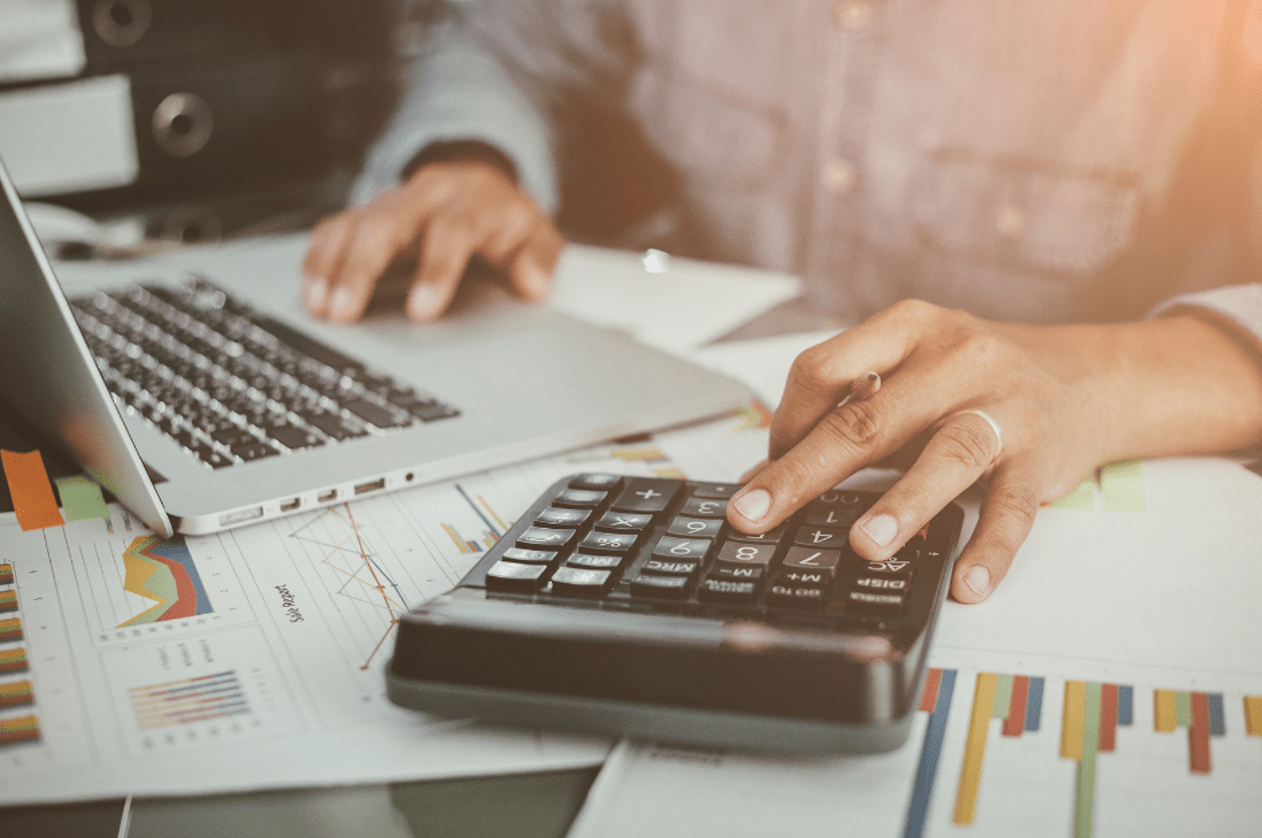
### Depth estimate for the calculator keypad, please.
About 48.8 cm from the camera.

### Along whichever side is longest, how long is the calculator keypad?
Roughly 12.9 cm at its longest.

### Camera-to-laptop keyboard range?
Its depth is about 63.4 cm.

